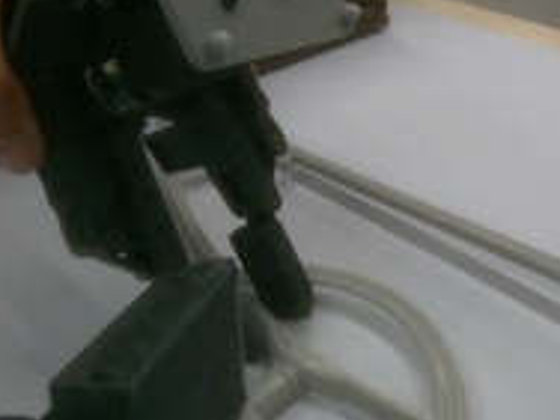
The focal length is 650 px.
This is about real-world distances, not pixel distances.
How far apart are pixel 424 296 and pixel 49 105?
0.153m

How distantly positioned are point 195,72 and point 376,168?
0.164 m

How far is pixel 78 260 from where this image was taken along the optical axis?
309 millimetres

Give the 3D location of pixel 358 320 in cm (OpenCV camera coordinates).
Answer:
(3.2, 4.4, 25.5)

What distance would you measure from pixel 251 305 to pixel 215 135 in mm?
70

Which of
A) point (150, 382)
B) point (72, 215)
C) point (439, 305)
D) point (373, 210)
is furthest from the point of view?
point (373, 210)

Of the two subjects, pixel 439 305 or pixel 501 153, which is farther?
pixel 501 153

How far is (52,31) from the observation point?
0.630ft

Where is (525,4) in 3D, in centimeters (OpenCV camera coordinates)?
(69.5, -58.5, 177.5)

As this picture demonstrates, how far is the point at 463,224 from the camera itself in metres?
0.292

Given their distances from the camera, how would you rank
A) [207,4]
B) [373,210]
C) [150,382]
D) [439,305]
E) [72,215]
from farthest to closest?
[373,210] → [439,305] → [72,215] → [207,4] → [150,382]

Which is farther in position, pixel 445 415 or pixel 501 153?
pixel 501 153

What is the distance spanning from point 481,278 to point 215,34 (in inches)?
6.15

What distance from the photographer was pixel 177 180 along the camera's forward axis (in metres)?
0.358

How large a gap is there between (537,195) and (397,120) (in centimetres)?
11.0

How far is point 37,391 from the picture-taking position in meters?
0.247

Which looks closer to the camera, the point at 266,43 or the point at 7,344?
the point at 266,43

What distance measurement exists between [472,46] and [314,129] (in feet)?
0.570

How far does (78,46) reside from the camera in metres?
0.195

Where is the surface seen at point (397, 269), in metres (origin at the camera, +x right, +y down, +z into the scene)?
(0.052, 0.026, 0.278)

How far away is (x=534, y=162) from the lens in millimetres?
340

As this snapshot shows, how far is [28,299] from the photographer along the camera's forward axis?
29.1 centimetres

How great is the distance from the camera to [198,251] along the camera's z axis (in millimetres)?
304
